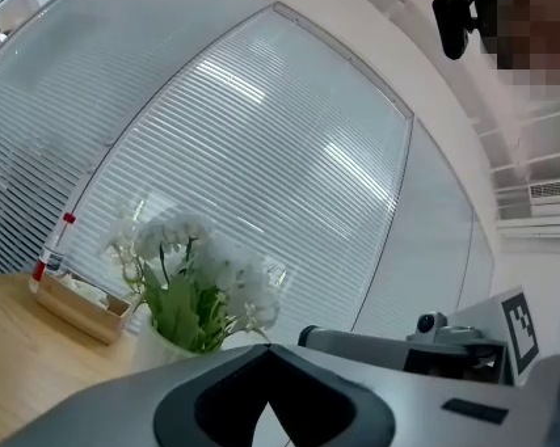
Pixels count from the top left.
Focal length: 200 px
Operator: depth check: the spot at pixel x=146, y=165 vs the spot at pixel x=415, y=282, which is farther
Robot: The spot at pixel x=415, y=282.
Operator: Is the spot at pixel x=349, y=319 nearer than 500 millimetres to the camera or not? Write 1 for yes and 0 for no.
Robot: 0
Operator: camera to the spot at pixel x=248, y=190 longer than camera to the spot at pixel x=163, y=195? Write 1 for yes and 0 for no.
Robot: 1
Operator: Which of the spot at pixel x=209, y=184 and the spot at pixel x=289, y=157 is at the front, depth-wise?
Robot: The spot at pixel x=209, y=184.
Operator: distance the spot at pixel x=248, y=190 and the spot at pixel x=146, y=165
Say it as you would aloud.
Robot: Three hundred twenty-five millimetres.
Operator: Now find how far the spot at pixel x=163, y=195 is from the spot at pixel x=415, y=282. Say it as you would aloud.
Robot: One thousand one hundred eighty-four millimetres.
